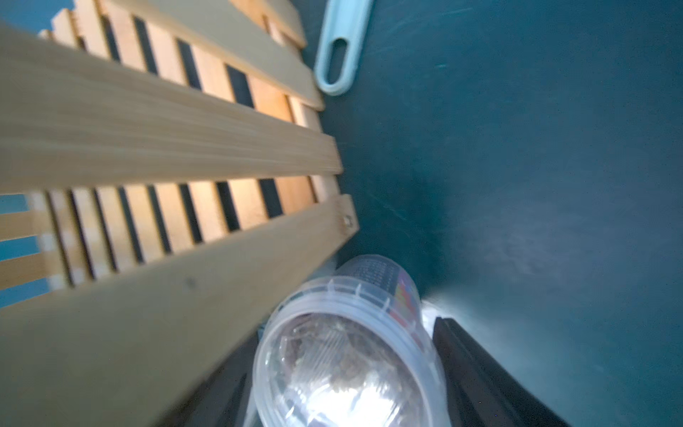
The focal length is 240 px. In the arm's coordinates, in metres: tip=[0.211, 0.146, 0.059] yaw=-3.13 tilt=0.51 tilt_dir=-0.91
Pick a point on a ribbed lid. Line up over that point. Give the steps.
Ribbed lid: at (344, 351)
Where the gripper would land: (343, 336)
Offset right in the image: about 0.005 m
Offset up in the image: about 0.003 m
Image right, in the arm's axes = (cos(yaw), sin(yaw)) = (cos(-3.13), sin(-3.13)) = (-1.000, -0.012)
Image up, in the arm's axes = (-sin(yaw), cos(yaw)) = (0.012, -1.000)
Move = offset right * image right + offset up * image up = 0.005 * (-1.000, -0.012) + 0.003 * (0.012, -1.000) = (-0.005, -0.003) m
Target = tip + move = (0.211, 0.146) + (-0.005, -0.003) = (0.206, 0.143) m
Length of the move = sqrt((-0.005)^2 + (-0.003)^2) = 0.006 m
Lined up before moving (within 0.02 m)? 0.006 < 0.02, so yes
